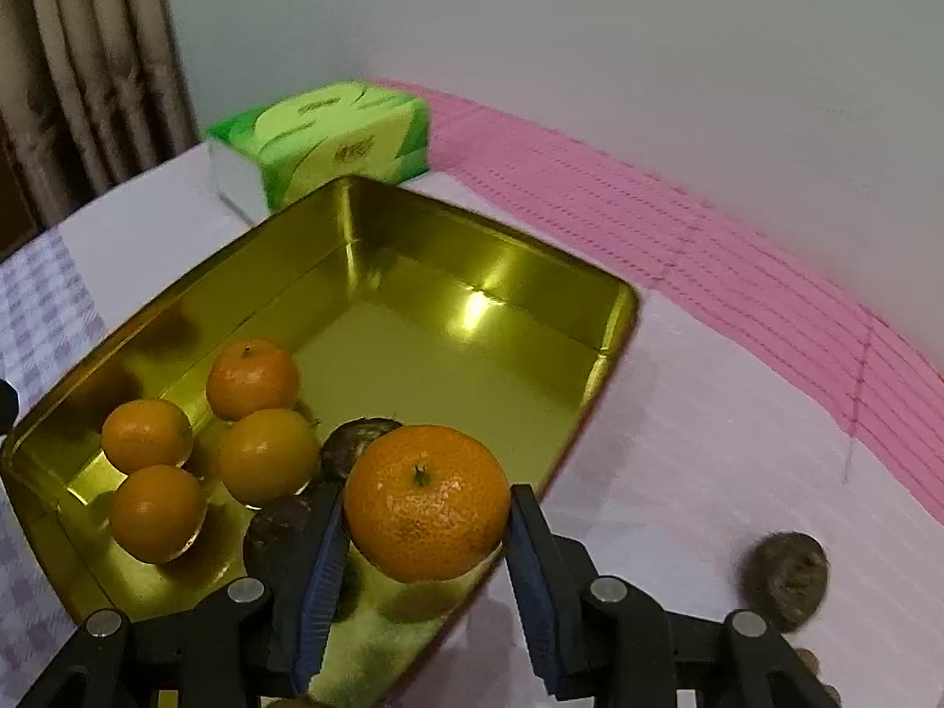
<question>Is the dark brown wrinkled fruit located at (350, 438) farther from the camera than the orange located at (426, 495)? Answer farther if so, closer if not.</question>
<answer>farther</answer>
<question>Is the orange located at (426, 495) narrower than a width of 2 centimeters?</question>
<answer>no</answer>
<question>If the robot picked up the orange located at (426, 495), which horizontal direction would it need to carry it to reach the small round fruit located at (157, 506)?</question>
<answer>left</answer>
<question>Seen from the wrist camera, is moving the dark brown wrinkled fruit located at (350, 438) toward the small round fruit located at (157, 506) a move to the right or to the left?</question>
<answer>left</answer>
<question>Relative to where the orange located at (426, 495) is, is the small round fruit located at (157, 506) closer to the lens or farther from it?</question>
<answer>farther</answer>
